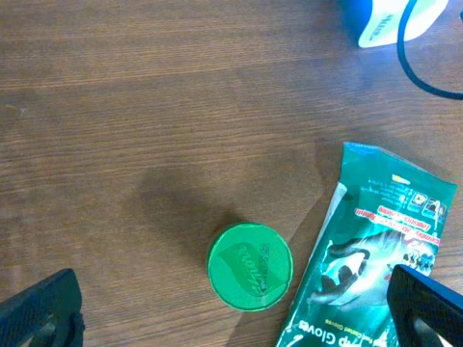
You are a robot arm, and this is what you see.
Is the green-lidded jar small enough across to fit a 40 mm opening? no
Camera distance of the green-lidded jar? I'd estimate 244 mm.
